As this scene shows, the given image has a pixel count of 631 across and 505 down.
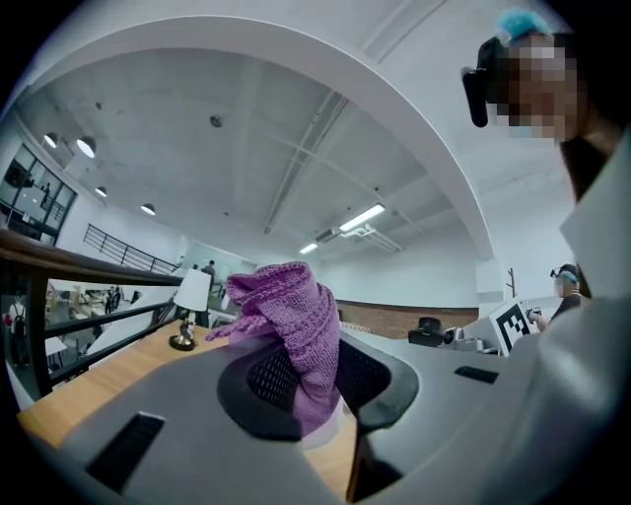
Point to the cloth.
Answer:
(292, 316)

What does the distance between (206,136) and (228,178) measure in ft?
4.393

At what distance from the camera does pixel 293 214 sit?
4.579m

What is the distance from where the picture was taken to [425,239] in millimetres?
2977

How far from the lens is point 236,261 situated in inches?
234.31

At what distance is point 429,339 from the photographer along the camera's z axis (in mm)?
1455

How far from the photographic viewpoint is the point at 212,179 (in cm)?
361.6

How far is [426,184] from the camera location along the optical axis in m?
2.163

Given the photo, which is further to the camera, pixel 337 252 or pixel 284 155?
pixel 337 252

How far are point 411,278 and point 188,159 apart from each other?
6.428 meters

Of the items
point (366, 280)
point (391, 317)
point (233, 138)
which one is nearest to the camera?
point (233, 138)

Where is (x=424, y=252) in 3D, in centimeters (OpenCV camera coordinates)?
(249.3, -4.9, 293.4)

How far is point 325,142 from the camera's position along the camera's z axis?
6.661ft

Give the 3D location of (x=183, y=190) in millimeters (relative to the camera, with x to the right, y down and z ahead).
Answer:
(-4819, -2380, 4198)

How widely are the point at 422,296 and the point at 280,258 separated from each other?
5.293m

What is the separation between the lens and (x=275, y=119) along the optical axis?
6.433 ft

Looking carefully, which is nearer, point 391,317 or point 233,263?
point 391,317

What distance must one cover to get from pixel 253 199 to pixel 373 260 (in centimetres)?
414.8
